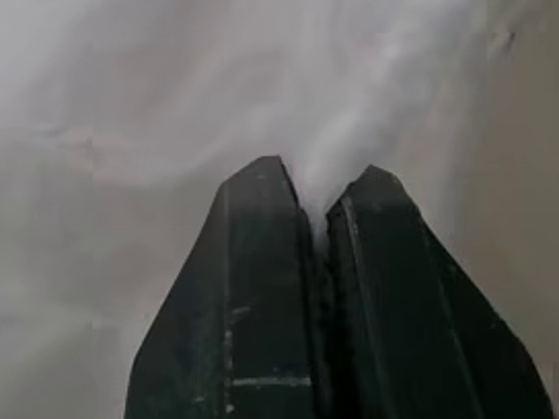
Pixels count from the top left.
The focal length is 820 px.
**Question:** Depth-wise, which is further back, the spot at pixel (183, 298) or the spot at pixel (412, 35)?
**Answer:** the spot at pixel (412, 35)

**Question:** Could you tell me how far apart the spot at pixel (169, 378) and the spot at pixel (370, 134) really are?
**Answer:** 0.036 m

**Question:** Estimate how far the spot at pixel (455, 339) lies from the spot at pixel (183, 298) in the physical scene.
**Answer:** 0.023 m

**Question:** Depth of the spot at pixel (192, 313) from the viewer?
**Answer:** 0.069 m

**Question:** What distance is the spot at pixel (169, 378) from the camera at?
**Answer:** 0.065 m

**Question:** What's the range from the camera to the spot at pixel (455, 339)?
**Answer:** 0.067 m

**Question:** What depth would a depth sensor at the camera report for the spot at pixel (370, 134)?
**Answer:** 0.087 m

